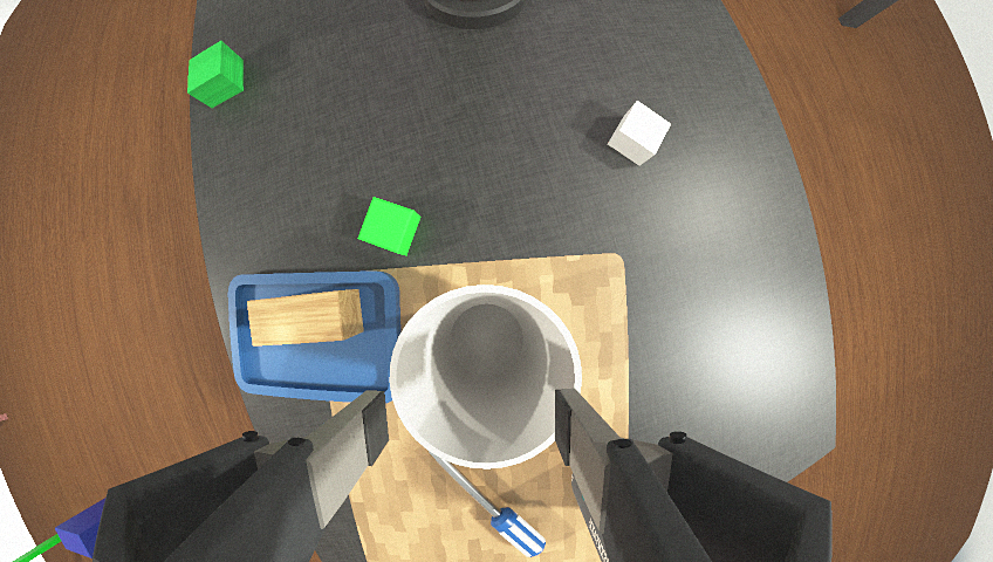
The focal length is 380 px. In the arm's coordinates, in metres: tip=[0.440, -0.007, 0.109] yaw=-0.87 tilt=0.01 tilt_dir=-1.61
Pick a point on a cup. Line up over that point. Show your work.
Cup: at (483, 375)
Spot straight below the gripper: (477, 356)
Offset right in the image ≈ 0.004 m
Offset up in the image ≈ -0.014 m
Image right, in the arm's axes = (cos(yaw), sin(yaw)) = (cos(-0.87), sin(-0.87)) = (0.645, -0.764)
Image up, in the arm's axes = (-sin(yaw), cos(yaw)) = (0.764, 0.645)
Move = offset right · image right + offset up · image up = 0.004 · (0.645, -0.764) + (-0.014) · (0.764, 0.645) = (-0.008, -0.012) m
Goal = tip + move = (0.440, -0.007) + (-0.008, -0.012) = (0.432, -0.019) m
Distance to move = √((-0.008)² + (-0.012)²) = 0.014 m
Lined up already (within 0.02 m)? 0.014 < 0.02, so yes
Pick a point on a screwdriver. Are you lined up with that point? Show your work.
Screwdriver: at (500, 515)
Spot straight below the gripper: (477, 356)
Offset right in the image ≈ 0.014 m
Offset up in the image ≈ -0.127 m
Image right, in the arm's axes = (cos(yaw), sin(yaw)) = (cos(-0.87), sin(-0.87)) = (0.645, -0.764)
Image up, in the arm's axes = (-sin(yaw), cos(yaw)) = (0.764, 0.645)
Move = offset right · image right + offset up · image up = 0.014 · (0.645, -0.764) + (-0.127) · (0.764, 0.645) = (-0.088, -0.093) m
Goal = tip + move = (0.440, -0.007) + (-0.088, -0.093) = (0.352, -0.100) m
Distance to move = √((-0.088)² + (-0.093)²) = 0.128 m
Lined up (within 0.02 m)? 0.128 ≥ 0.02, so no
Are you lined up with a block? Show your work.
Block: at (389, 226)
Spot straight below the gripper: (477, 356)
Offset right in the image ≈ -0.054 m
Offset up in the image ≈ 0.088 m
Image right, in the arm's axes = (cos(yaw), sin(yaw)) = (cos(-0.87), sin(-0.87)) = (0.645, -0.764)
Image up, in the arm's axes = (-sin(yaw), cos(yaw)) = (0.764, 0.645)
Move = offset right · image right + offset up · image up = -0.054 · (0.645, -0.764) + 0.088 · (0.764, 0.645) = (0.032, 0.098) m
Goal = tip + move = (0.440, -0.007) + (0.032, 0.098) = (0.472, 0.091) m
Distance to move = √(0.032² + 0.098²) = 0.103 m
Lined up (within 0.02 m)? 0.103 ≥ 0.02, so no
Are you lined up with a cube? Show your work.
Cube: at (216, 75)
Spot straight below the gripper: (477, 356)
Offset right in the image ≈ -0.213 m
Offset up in the image ≈ 0.225 m
Image right, in the arm's axes = (cos(yaw), sin(yaw)) = (cos(-0.87), sin(-0.87)) = (0.645, -0.764)
Image up, in the arm's axes = (-sin(yaw), cos(yaw)) = (0.764, 0.645)
Move = offset right · image right + offset up · image up = -0.213 · (0.645, -0.764) + 0.225 · (0.764, 0.645) = (0.035, 0.308) m
Goal = tip + move = (0.440, -0.007) + (0.035, 0.308) = (0.475, 0.301) m
Distance to move = √(0.035² + 0.308²) = 0.310 m
Lined up (within 0.02 m)? 0.310 ≥ 0.02, so no
